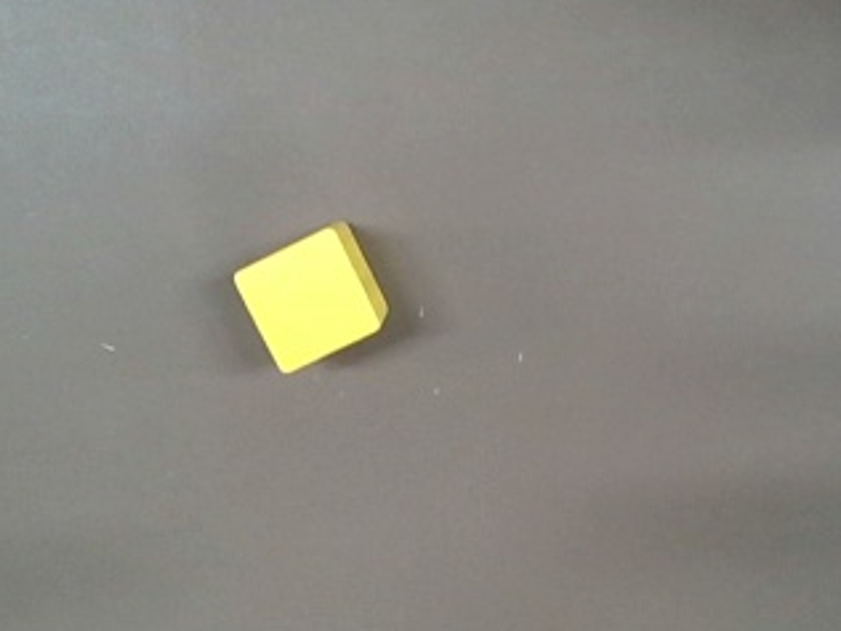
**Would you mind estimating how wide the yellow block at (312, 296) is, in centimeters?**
I'd say 5.5 centimeters.

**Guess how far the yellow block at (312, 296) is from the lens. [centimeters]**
I'd say 44.1 centimeters.

